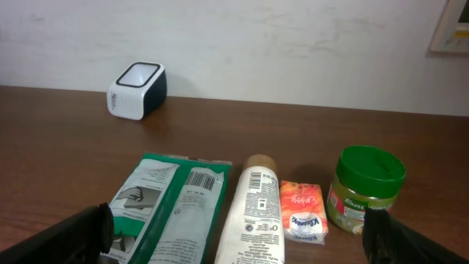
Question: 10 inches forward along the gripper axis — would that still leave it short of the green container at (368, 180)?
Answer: No.

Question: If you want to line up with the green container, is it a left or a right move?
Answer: right

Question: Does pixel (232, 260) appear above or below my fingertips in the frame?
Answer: Below.

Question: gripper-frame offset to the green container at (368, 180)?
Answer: Right 5.4 inches / down 3.3 inches / forward 5.5 inches.

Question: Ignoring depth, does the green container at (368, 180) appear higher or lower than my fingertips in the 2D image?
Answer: Higher.

